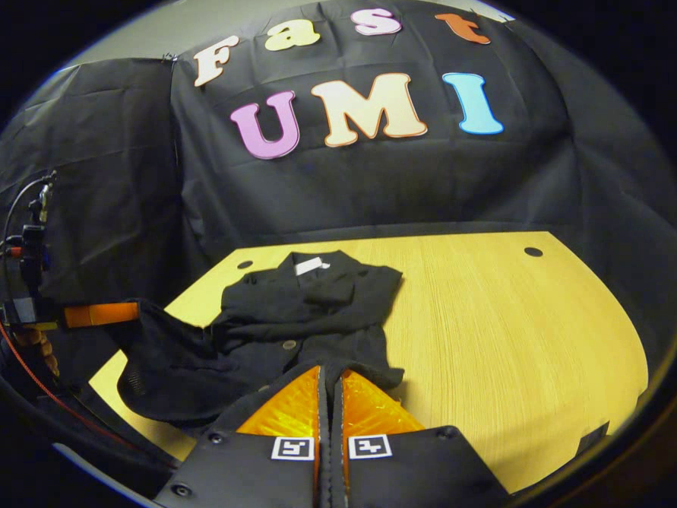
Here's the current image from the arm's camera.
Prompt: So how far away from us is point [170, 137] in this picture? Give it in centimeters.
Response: 83.8 centimeters

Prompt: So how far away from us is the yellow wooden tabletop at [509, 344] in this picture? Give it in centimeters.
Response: 27.8 centimeters

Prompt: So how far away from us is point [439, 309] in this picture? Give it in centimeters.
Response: 39.4 centimeters

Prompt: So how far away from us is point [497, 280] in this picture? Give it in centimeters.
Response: 43.7 centimeters

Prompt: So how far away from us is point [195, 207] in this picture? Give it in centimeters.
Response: 99.3 centimeters

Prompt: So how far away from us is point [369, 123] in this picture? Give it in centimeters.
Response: 76.4 centimeters

